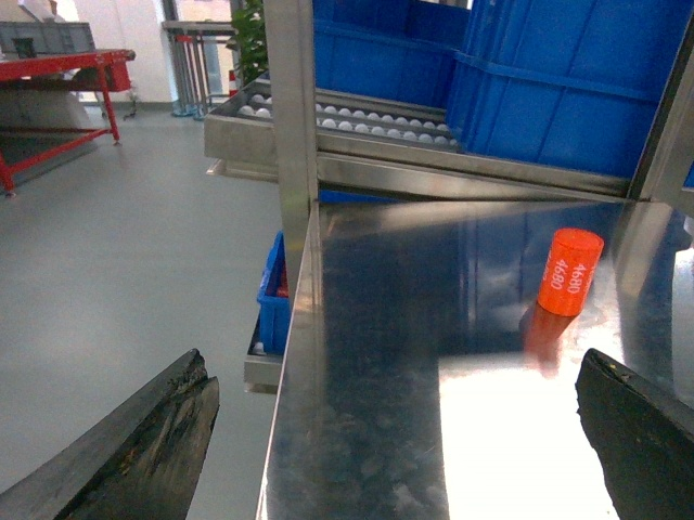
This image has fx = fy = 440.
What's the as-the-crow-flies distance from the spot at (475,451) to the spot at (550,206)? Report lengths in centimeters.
roughly 53.8 cm
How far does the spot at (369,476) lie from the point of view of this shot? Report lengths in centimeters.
Looks like 29.8 cm.
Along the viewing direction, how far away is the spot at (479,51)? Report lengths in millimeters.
It's roughly 812 mm from the lens.
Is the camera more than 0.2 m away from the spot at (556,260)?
Yes.
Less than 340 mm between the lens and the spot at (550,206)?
No.
